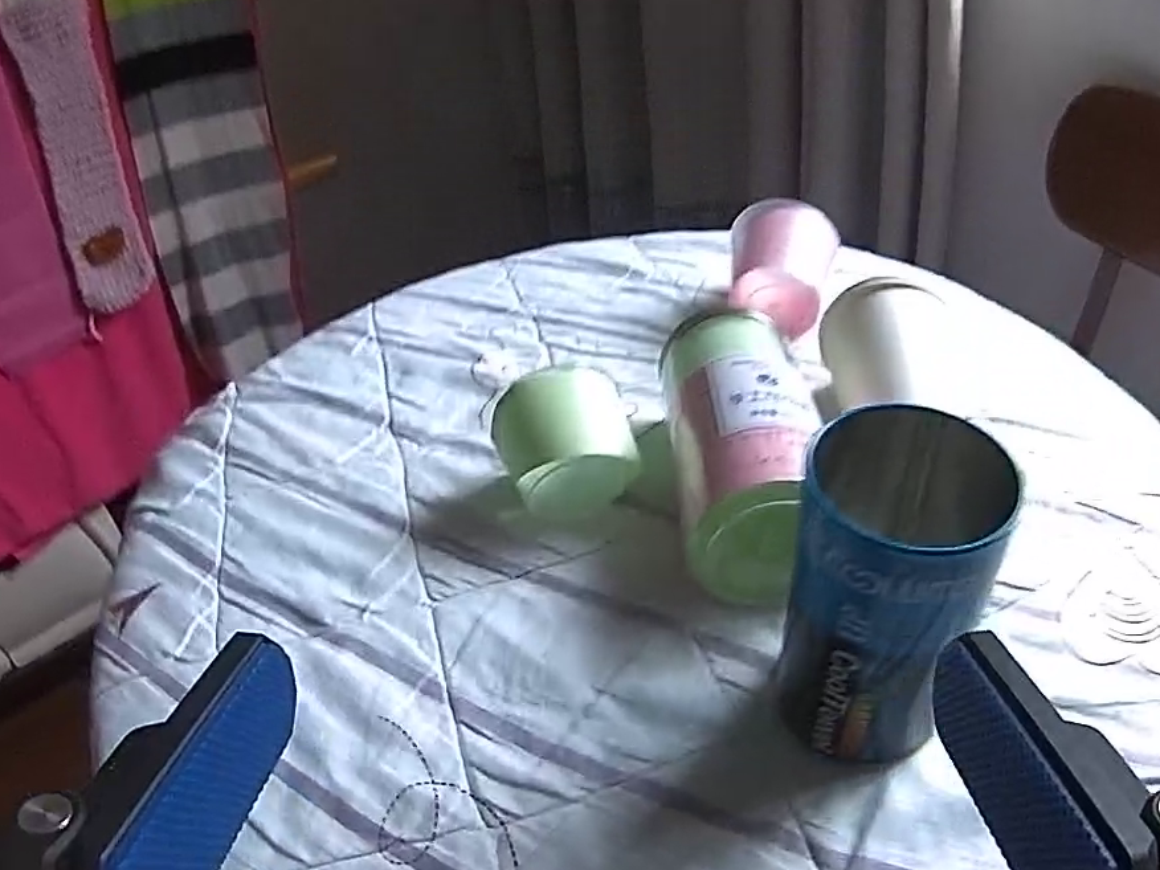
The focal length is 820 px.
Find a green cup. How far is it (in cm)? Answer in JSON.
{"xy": [568, 440], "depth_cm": 34.0}
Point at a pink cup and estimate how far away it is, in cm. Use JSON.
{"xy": [780, 261], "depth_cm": 44.5}
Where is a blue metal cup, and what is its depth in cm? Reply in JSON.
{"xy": [893, 585], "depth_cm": 20.0}
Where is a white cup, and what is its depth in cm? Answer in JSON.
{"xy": [879, 340], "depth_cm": 36.1}
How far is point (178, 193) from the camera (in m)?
0.944
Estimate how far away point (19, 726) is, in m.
1.035
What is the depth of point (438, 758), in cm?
26.5
